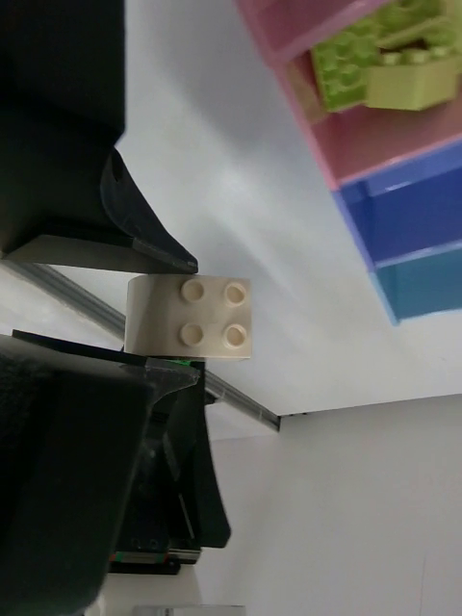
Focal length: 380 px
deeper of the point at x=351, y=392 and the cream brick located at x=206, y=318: the point at x=351, y=392
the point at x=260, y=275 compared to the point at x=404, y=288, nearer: the point at x=404, y=288
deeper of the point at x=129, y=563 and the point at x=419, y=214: the point at x=419, y=214
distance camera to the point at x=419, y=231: 0.254 m
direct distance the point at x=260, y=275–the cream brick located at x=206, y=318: 0.262 m
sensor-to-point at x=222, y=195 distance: 0.317 m
